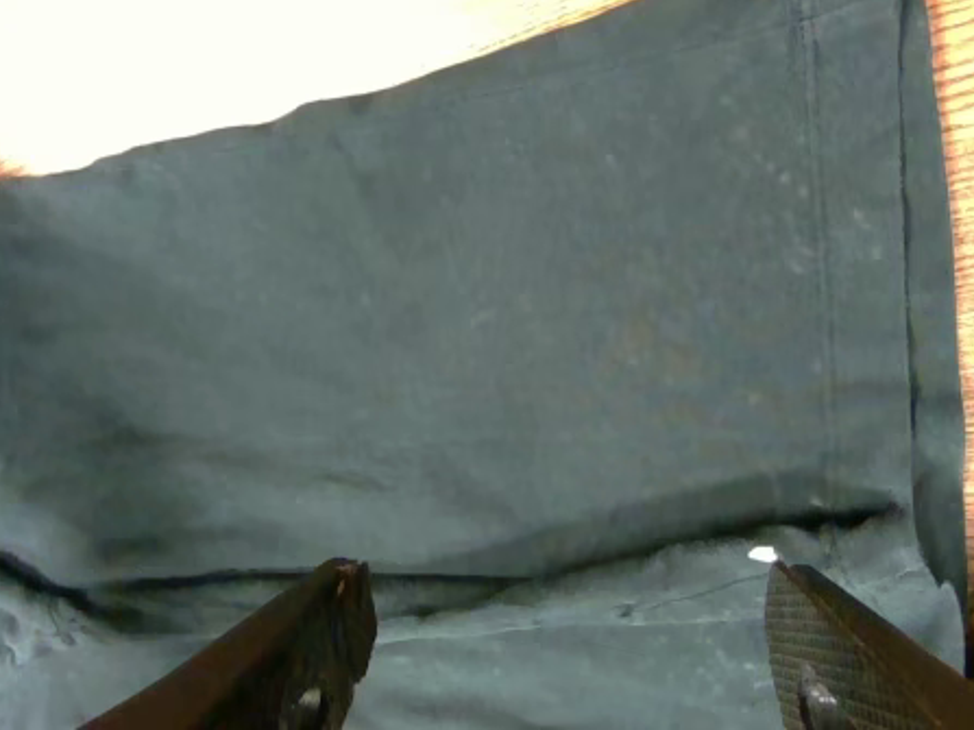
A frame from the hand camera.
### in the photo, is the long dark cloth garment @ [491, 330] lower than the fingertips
no

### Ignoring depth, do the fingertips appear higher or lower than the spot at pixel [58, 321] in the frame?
lower

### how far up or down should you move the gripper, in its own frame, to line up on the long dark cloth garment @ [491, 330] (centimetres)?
down by 2.6 centimeters

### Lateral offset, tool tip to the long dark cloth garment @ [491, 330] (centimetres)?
left by 2.7 centimeters

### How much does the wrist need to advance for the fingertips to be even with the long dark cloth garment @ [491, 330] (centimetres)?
14.6 centimeters

